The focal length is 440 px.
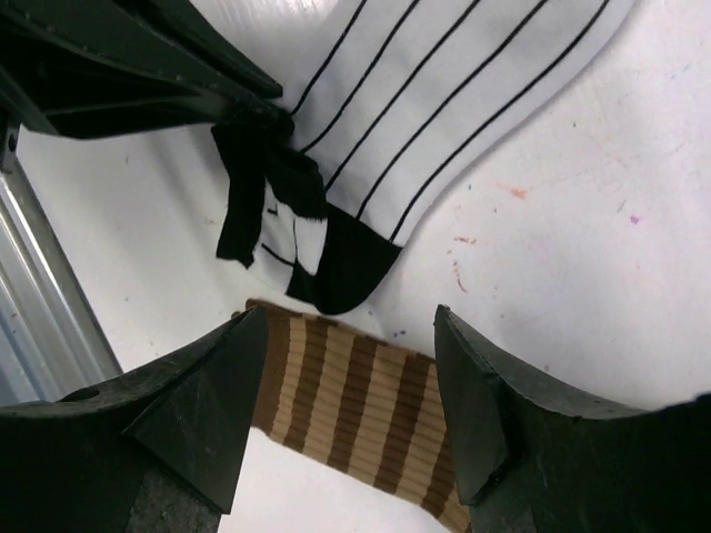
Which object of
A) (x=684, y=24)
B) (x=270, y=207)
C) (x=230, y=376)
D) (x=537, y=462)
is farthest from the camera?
(x=270, y=207)

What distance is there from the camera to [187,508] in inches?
3.37

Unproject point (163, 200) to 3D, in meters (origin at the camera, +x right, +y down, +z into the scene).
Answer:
(-0.104, -0.033, 0.225)

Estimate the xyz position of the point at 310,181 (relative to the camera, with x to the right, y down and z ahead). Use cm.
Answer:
(-2.2, -3.3, 17.4)

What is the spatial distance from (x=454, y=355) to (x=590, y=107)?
0.344 ft

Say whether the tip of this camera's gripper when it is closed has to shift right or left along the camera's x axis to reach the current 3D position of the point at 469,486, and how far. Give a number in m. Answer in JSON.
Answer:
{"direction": "right", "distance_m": 0.029}

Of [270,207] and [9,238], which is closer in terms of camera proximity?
[270,207]

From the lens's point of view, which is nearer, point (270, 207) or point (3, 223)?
point (270, 207)

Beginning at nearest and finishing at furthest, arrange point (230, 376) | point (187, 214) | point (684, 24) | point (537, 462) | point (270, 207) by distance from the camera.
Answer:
point (537, 462)
point (230, 376)
point (684, 24)
point (270, 207)
point (187, 214)

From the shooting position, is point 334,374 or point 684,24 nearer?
point 684,24

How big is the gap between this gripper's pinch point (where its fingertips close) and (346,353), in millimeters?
56

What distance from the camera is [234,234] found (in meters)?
0.200

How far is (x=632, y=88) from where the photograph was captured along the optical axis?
0.482 feet

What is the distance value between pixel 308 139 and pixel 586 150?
108mm

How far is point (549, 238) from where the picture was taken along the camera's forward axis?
0.168 m

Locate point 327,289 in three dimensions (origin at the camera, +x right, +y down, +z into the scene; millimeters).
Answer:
(-17, 11, 196)

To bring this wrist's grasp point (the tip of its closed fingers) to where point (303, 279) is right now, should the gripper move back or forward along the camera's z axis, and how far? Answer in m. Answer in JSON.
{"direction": "forward", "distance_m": 0.046}

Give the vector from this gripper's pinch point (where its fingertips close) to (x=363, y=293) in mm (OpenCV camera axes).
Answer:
(5, -5, 47)

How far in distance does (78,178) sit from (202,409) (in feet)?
0.688

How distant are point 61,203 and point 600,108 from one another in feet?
0.910

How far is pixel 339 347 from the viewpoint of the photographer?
0.202 metres

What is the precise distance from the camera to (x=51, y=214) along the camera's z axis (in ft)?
0.837

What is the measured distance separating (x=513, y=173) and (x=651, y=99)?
5.0 centimetres

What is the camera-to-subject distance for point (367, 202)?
0.185 metres

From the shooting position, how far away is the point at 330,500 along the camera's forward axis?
23.6 cm

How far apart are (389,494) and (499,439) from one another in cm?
17.2

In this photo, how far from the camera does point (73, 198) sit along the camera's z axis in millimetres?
246
